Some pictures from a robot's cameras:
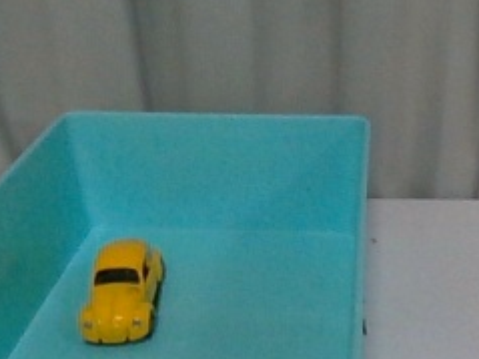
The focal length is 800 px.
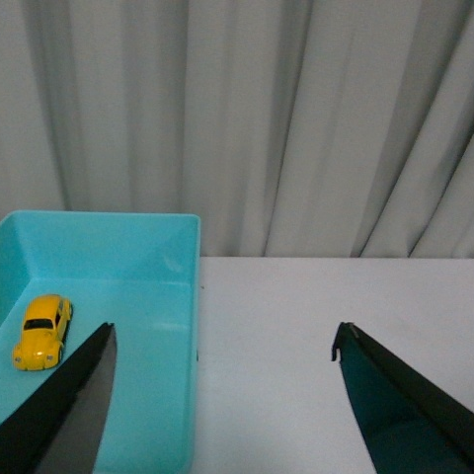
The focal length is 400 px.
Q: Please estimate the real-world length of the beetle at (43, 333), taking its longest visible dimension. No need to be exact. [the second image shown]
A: Around 0.09 metres
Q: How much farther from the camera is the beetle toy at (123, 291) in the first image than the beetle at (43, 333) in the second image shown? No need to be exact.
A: 0.12 metres
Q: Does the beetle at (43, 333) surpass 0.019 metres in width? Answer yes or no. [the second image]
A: Yes
